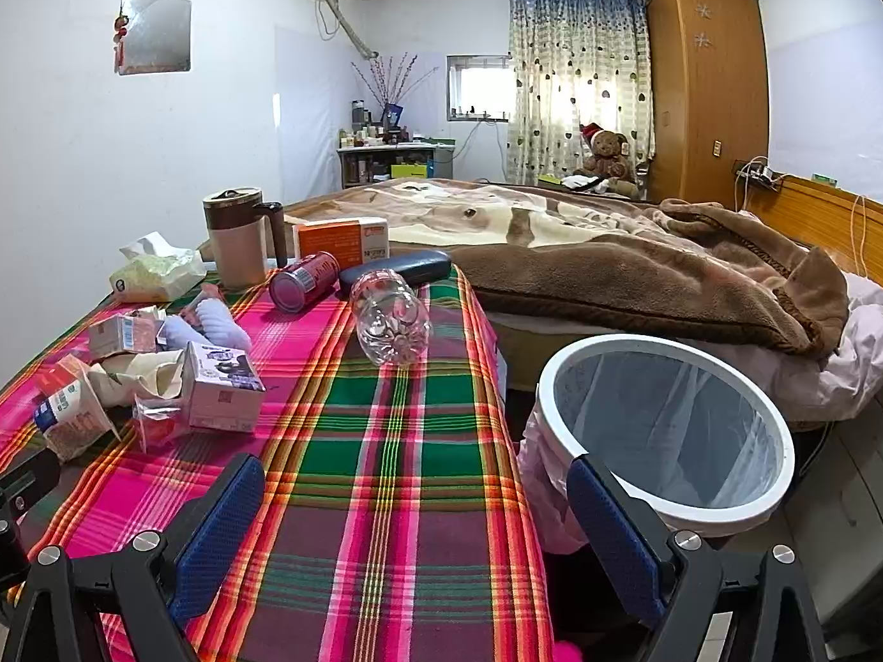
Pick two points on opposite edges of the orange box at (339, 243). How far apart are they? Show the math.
Physical span ≈ 13.0 cm
Endpoints: (294, 247), (388, 240)
Span in the image = sqrt((388 - 294)^2 + (247 - 240)^2) = 94 px
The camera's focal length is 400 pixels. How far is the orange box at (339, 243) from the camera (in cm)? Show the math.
Depth = focal length * physical span / span in the image = 400 * 13.0 / 94 = 55.3 cm
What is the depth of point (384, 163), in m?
2.513
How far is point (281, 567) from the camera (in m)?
0.171
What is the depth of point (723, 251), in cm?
93.4
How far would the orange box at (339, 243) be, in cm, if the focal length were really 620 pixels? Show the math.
Depth = focal length * physical span / span in the image = 620 * 13.0 / 94 = 85.7 cm
